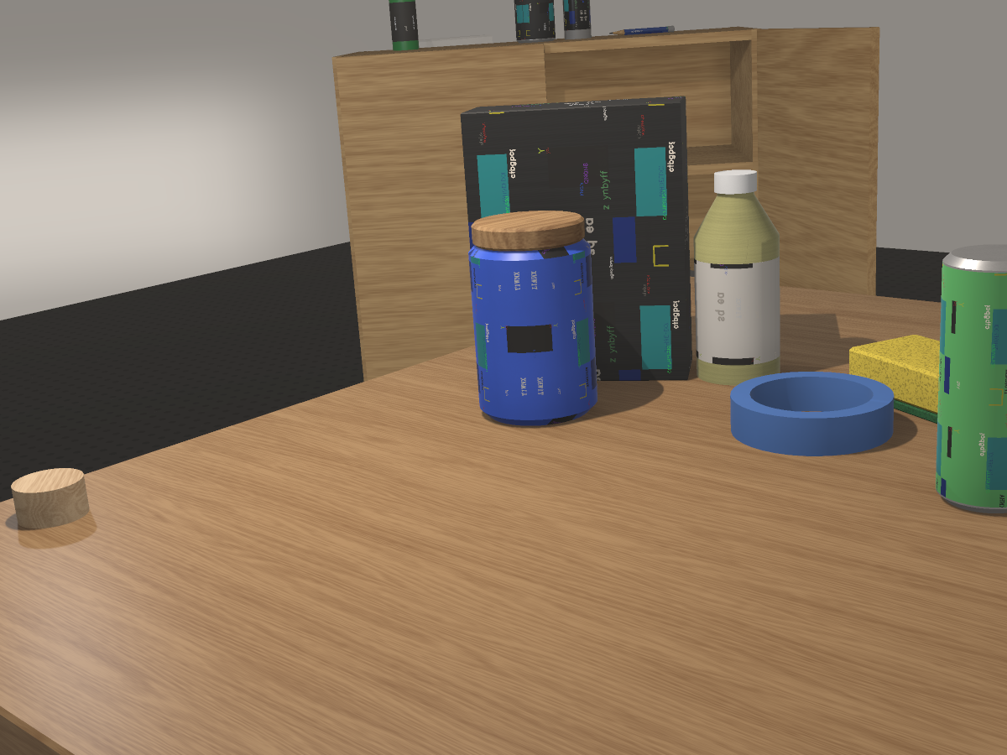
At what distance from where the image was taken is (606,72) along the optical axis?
2272 millimetres

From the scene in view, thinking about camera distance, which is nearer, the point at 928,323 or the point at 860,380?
the point at 860,380

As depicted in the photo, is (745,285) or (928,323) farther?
(928,323)

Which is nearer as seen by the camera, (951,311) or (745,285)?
(951,311)

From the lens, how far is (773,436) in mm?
769

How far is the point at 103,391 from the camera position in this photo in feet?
13.479

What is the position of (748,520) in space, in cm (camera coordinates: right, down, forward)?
(13.0, 7.6, 67.5)

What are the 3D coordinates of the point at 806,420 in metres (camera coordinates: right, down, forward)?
(0.181, 0.026, 0.757)

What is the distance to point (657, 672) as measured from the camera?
528mm

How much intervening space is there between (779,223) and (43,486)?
1472 mm

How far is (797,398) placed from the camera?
843 mm

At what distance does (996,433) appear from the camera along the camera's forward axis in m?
0.646

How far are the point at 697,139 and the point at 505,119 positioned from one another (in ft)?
4.786

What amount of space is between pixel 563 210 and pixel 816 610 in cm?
42.1

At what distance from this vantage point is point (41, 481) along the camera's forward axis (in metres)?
0.743

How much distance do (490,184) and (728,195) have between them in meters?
0.171

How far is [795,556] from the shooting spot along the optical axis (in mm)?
628
